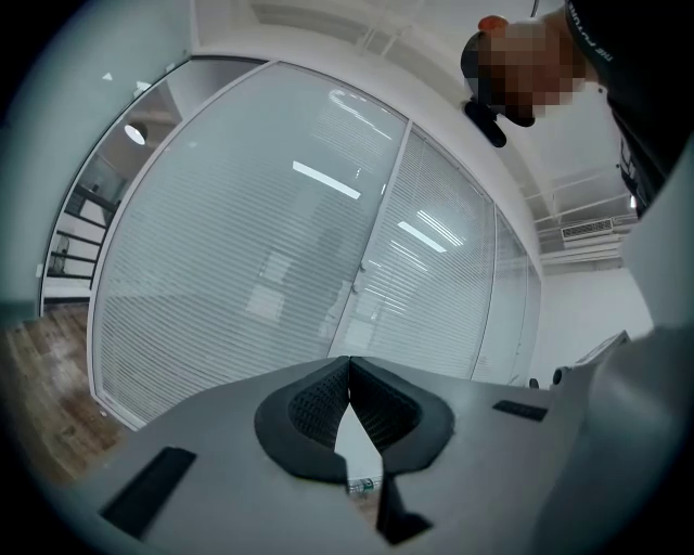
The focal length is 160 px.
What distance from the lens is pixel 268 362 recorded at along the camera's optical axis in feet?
1.742

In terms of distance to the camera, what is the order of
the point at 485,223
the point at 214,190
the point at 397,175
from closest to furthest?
the point at 214,190 → the point at 397,175 → the point at 485,223

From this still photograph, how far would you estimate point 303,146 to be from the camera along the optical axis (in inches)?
24.34

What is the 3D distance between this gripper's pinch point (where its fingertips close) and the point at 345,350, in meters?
0.578

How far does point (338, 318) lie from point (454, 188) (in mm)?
1207

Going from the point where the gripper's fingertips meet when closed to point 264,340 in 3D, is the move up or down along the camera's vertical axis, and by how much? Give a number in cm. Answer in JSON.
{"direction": "down", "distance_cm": 17.8}

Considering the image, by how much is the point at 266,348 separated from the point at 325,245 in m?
0.451

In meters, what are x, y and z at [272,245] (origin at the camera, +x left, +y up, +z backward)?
(0.275, 0.116, -0.562)

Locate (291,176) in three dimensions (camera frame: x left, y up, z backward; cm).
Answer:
(23.5, 42.0, -59.6)

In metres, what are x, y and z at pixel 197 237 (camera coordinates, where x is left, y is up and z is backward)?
(0.546, 0.143, -0.464)

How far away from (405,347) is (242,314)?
0.715m

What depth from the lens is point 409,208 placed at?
0.800 m

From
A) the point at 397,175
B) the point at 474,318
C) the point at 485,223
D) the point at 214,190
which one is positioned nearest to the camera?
the point at 214,190

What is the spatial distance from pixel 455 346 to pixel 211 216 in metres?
1.393

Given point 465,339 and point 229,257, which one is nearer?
point 229,257

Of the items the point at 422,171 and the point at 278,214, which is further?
the point at 422,171

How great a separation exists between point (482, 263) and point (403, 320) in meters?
0.834

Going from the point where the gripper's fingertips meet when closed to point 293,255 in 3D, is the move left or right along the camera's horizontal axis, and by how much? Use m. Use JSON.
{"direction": "left", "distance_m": 0.211}

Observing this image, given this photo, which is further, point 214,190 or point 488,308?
point 488,308

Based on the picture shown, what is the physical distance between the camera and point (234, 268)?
20.16 inches

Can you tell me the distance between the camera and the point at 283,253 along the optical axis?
0.576 m

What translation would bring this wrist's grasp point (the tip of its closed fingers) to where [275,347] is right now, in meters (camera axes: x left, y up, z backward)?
(0.272, -0.205, -0.436)

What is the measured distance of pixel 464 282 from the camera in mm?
915

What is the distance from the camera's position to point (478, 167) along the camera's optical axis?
1.182m

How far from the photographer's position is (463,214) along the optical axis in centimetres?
98.1

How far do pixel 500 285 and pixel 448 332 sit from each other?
0.813 m

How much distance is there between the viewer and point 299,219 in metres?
0.602
